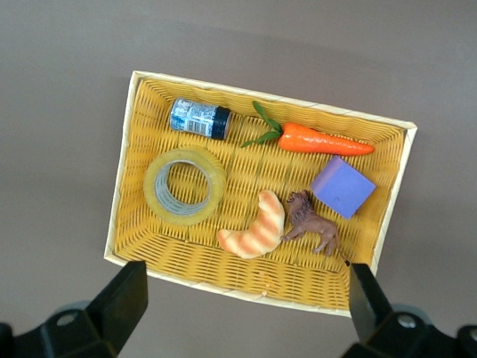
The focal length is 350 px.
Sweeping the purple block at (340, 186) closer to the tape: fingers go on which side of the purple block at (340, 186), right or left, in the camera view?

right

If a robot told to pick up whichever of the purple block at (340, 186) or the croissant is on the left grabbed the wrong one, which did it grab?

the purple block

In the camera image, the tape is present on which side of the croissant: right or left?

left

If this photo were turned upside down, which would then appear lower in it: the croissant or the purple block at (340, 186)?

the purple block

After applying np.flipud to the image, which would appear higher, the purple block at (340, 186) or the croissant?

the croissant

